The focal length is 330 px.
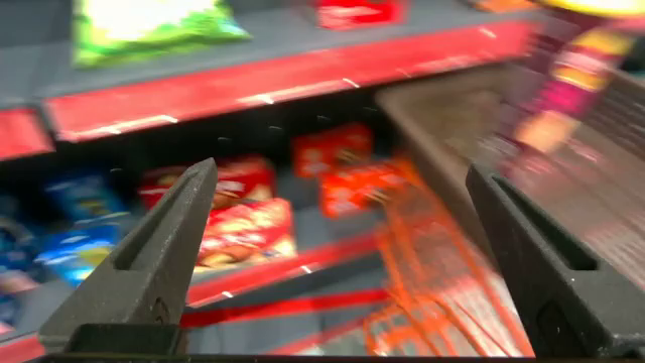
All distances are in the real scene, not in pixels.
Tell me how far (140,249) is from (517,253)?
0.097 metres

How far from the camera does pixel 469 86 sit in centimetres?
44.9

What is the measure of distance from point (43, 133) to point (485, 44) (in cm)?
48.1

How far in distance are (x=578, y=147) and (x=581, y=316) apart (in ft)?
1.592

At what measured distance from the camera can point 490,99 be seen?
0.461 metres

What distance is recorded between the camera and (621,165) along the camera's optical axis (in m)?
0.422

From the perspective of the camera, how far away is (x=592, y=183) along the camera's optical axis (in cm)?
40.7

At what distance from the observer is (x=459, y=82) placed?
0.446 metres

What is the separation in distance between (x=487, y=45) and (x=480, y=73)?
0.051 metres

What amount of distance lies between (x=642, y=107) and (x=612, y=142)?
58 millimetres

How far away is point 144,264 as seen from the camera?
2.92 inches

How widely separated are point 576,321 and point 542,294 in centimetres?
1.1

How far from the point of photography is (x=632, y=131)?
0.447m

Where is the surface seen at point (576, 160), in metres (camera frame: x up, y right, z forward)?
(0.025, 0.337, 0.430)

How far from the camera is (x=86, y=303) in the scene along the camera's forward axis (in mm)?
64

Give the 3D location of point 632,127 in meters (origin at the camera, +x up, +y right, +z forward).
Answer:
(0.071, 0.426, 0.447)

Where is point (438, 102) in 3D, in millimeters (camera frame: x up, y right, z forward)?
(104, 160, 444)

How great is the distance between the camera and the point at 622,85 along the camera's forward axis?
45.2 centimetres
